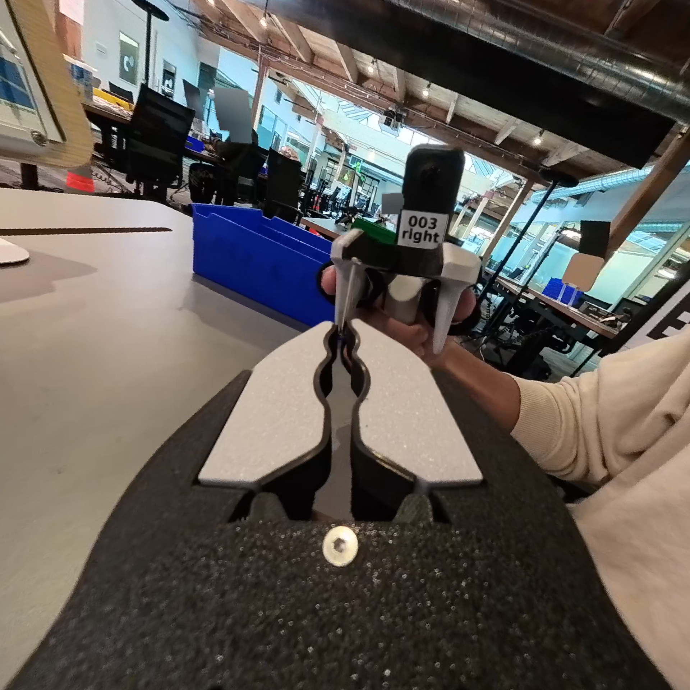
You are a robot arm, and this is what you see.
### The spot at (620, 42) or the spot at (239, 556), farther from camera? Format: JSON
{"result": "spot at (620, 42)"}

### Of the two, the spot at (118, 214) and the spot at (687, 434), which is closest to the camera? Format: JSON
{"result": "spot at (687, 434)"}

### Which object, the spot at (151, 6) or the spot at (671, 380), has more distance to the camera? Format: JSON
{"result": "spot at (151, 6)"}

